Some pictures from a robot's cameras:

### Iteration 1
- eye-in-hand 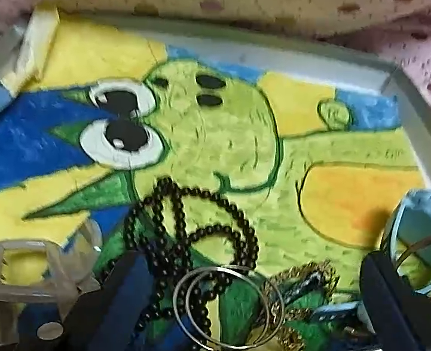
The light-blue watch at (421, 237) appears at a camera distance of 0.19 m.

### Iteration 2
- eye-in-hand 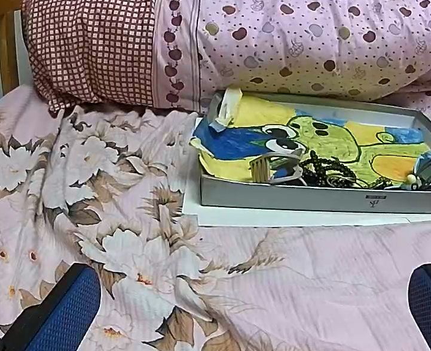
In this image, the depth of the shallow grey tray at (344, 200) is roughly 0.36 m.
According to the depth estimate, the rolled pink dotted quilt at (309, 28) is 0.48 m from the camera.
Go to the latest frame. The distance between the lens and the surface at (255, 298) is 0.27 m.
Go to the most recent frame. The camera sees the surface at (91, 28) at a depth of 0.49 m.
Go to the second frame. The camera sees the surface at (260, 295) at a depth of 0.27 m.
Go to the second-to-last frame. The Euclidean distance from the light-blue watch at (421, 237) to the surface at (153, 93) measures 0.21 m.
